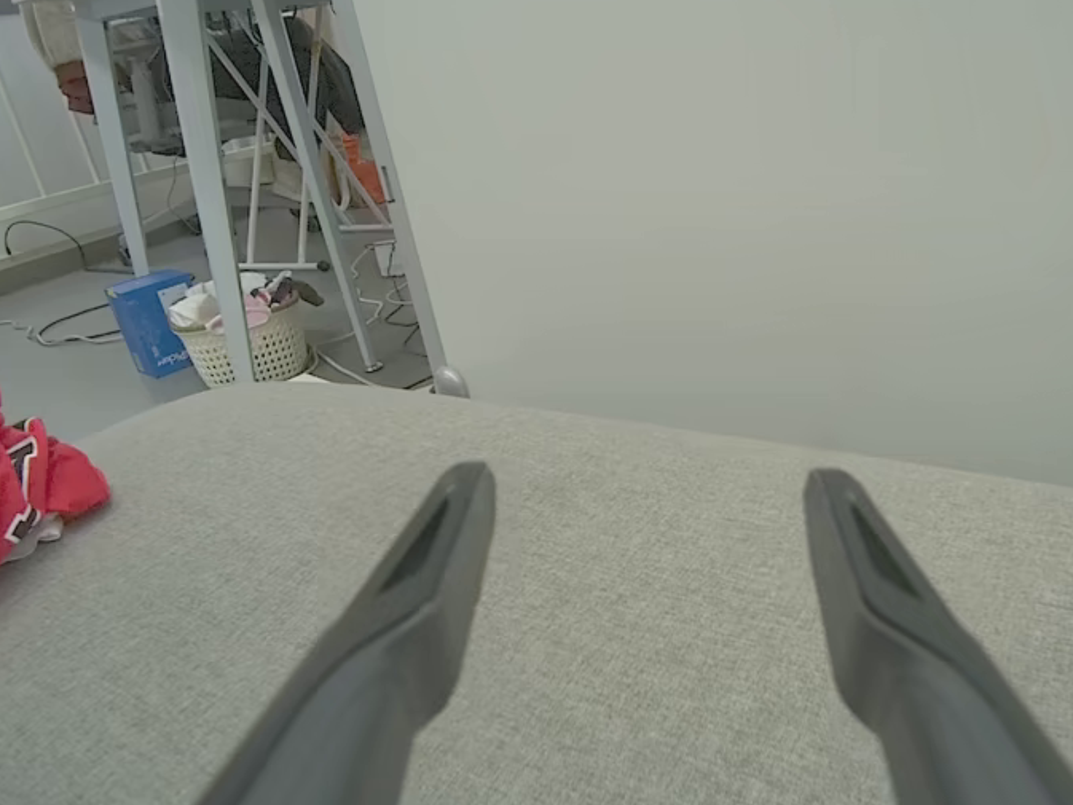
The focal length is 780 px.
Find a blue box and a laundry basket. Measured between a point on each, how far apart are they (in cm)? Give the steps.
Blue box: at (145, 294), depth ≈ 162.2 cm
Laundry basket: at (279, 337), depth ≈ 150.7 cm
Offset across the image ≈ 35.0 cm
Depth offset = 162.2 - 150.7 = 11.5 cm
Straight-line distance = sqrt(offset across the image^2 + depth offset^2) = sqrt(35.0^2 + 11.5^2) = 36.8 cm
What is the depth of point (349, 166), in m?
2.664
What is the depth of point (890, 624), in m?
0.081
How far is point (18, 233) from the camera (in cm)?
270.0
